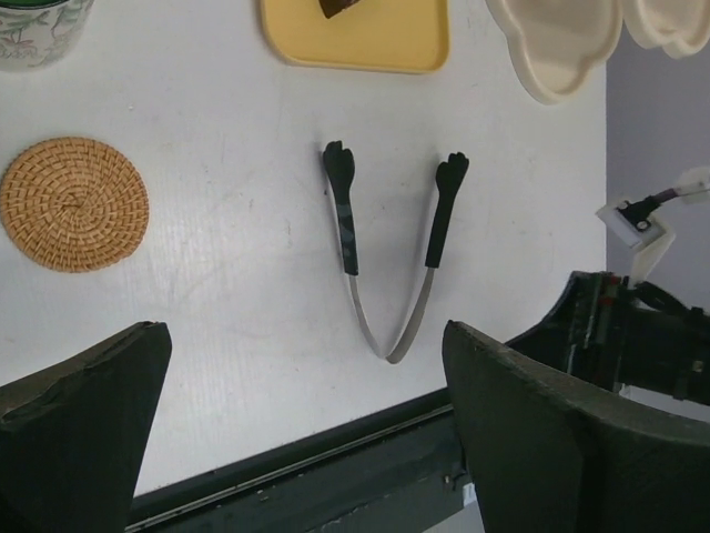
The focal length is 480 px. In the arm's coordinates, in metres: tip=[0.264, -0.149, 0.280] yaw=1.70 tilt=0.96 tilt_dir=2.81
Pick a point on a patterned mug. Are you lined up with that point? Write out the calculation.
Patterned mug: pixel (11, 33)
Going straight down, the gripper lands at: (123, 281)
Gap right in the picture ≈ -0.072 m
Gap up in the picture ≈ 0.142 m
Picture right, in the arm's axes = (cos(yaw), sin(yaw)) = (cos(1.70), sin(1.70)) = (-0.129, 0.992)
Picture up, in the arm's axes = (-sin(yaw), cos(yaw)) = (-0.992, -0.129)
Move = gap right × picture right + gap up × picture up = -0.072 × (-0.129, 0.992) + 0.142 × (-0.992, -0.129) = (-0.132, -0.090) m
New position = tip + move = (0.264, -0.149) + (-0.132, -0.090) = (0.132, -0.239) m
Distance to move = √((-0.132)² + (-0.090)²) = 0.160 m
Lined up (within 0.02 m)? 0.160 ≥ 0.02, so no
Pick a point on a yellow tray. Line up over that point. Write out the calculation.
Yellow tray: pixel (387, 36)
Going straight down, the gripper lands at: (123, 281)
Gap right in the picture ≈ 0.253 m
Gap up in the picture ≈ 0.238 m
Picture right, in the arm's axes = (cos(yaw), sin(yaw)) = (cos(1.70), sin(1.70)) = (-0.129, 0.992)
Picture up, in the arm's axes = (-sin(yaw), cos(yaw)) = (-0.992, -0.129)
Move = gap right × picture right + gap up × picture up = 0.253 × (-0.129, 0.992) + 0.238 × (-0.992, -0.129) = (-0.269, 0.220) m
New position = tip + move = (0.264, -0.149) + (-0.269, 0.220) = (-0.005, 0.071) m
Distance to move = √((-0.269)² + 0.220²) = 0.348 m
Lined up already (within 0.02 m)? 0.348 ≥ 0.02, so no
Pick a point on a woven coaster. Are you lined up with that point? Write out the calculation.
Woven coaster: pixel (73, 193)
Going straight down, the gripper lands at: (123, 281)
Gap right in the picture ≈ -0.035 m
Gap up in the picture ≈ 0.064 m
Picture right, in the arm's axes = (cos(yaw), sin(yaw)) = (cos(1.70), sin(1.70)) = (-0.129, 0.992)
Picture up, in the arm's axes = (-sin(yaw), cos(yaw)) = (-0.992, -0.129)
Move = gap right × picture right + gap up × picture up = -0.035 × (-0.129, 0.992) + 0.064 × (-0.992, -0.129) = (-0.059, -0.043) m
New position = tip + move = (0.264, -0.149) + (-0.059, -0.043) = (0.205, -0.192) m
Distance to move = √((-0.059)² + (-0.043)²) = 0.073 m
Lined up (within 0.02 m)? 0.073 ≥ 0.02, so no
